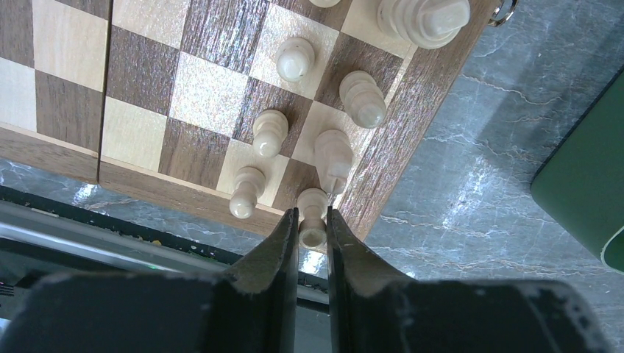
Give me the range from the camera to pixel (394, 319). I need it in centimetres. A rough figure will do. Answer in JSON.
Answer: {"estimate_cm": 4}
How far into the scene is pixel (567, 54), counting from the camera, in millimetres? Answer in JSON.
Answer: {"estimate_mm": 159}
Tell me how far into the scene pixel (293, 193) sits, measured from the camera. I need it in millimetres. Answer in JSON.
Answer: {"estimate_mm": 166}
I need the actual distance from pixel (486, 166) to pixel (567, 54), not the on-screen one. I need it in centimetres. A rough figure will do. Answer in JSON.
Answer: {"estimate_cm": 7}
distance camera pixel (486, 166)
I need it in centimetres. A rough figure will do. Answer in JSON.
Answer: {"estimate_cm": 19}
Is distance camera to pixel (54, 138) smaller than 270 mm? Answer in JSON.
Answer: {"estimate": true}
